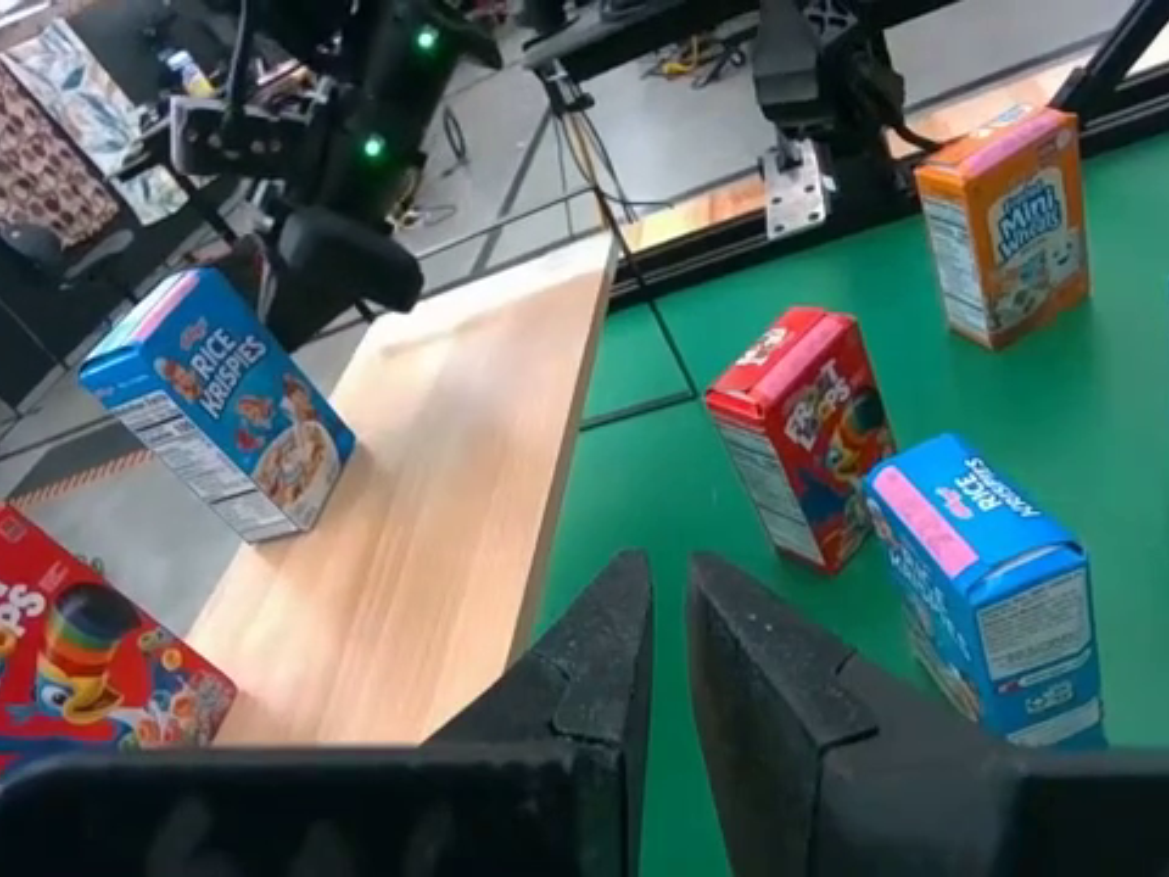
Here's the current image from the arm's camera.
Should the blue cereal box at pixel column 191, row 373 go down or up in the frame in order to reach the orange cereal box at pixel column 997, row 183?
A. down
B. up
B
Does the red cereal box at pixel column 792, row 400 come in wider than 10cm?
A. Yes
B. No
B
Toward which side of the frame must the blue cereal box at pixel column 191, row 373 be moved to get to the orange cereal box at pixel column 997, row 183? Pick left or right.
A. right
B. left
A
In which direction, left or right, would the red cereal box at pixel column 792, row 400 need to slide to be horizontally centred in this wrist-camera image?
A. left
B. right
A
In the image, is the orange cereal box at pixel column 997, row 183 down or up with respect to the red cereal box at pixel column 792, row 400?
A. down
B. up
B
